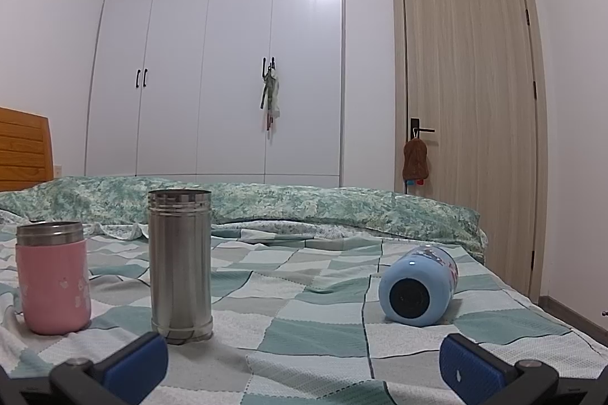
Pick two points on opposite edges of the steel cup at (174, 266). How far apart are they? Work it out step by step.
Actual size ≈ 6.0 cm
Opposite edges: (149, 266), (211, 266)
Size in the image = 211 - 149 = 62 px
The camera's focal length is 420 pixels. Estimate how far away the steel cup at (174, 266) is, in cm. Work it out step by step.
Depth = focal length · actual size / size in the image = 420 · 6.0 / 62 = 40.6 cm
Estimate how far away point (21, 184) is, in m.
1.85
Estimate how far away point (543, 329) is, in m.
0.35
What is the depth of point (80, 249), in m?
0.40
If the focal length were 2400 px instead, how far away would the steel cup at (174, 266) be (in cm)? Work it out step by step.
Depth = focal length · actual size / size in the image = 2400 · 6.0 / 62 = 232.3 cm
